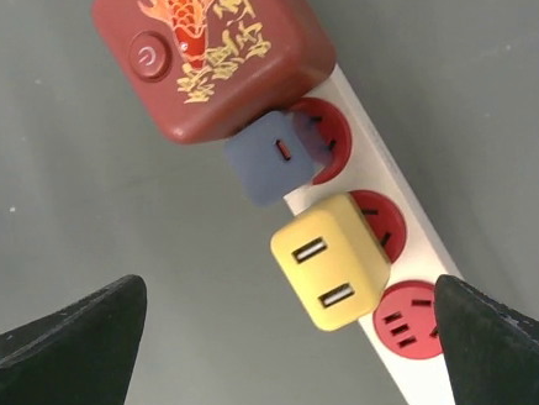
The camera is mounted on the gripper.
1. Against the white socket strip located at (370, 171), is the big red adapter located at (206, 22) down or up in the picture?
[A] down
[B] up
B
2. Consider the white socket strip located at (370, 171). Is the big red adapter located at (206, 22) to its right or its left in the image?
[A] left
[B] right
A
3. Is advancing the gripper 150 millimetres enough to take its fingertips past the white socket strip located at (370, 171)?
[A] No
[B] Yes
B
